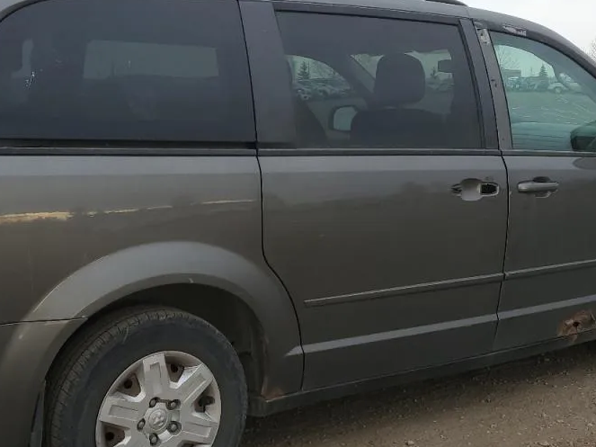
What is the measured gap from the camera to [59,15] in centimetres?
282

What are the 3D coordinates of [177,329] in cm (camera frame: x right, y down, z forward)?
(-41, 36, 293)

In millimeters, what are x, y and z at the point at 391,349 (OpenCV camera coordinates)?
(382, 517, 3603)

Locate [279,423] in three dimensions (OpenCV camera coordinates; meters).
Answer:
(-0.09, 0.91, 3.96)

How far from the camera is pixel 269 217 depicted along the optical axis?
3127mm

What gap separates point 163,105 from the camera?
2974 millimetres

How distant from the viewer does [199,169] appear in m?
2.98

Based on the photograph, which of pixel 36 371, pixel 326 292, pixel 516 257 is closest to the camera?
pixel 36 371

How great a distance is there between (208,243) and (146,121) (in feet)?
1.50

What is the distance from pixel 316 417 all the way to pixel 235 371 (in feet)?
3.33

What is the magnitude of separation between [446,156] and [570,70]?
3.59ft

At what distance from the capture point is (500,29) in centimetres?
408

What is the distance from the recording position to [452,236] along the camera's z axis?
368 cm

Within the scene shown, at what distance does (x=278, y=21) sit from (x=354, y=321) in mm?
1189

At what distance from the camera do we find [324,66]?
11.1 ft

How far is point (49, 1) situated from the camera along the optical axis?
2813mm

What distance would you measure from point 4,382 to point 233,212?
95 centimetres

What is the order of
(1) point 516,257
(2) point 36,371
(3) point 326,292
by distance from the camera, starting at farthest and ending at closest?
(1) point 516,257, (3) point 326,292, (2) point 36,371

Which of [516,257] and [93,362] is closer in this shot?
[93,362]

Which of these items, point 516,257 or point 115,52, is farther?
point 516,257

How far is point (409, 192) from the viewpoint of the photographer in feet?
11.5

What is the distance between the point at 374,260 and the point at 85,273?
120cm
